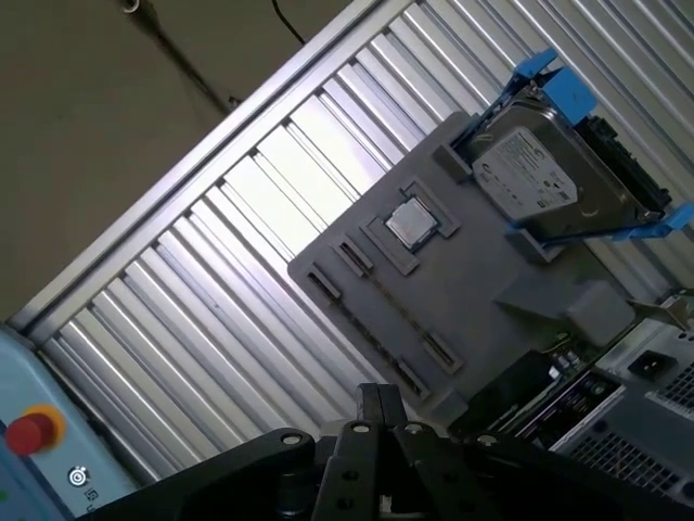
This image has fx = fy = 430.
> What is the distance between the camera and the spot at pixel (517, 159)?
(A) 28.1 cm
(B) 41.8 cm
(A)
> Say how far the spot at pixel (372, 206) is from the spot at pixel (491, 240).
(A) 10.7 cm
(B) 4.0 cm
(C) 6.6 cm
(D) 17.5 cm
(A)
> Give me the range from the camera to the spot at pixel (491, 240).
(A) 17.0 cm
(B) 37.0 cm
(B)
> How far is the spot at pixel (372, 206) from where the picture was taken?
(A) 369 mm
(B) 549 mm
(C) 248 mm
(A)
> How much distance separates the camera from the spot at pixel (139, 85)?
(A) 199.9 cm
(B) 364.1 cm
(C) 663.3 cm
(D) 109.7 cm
(D)
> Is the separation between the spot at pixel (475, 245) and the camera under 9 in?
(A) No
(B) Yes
(A)
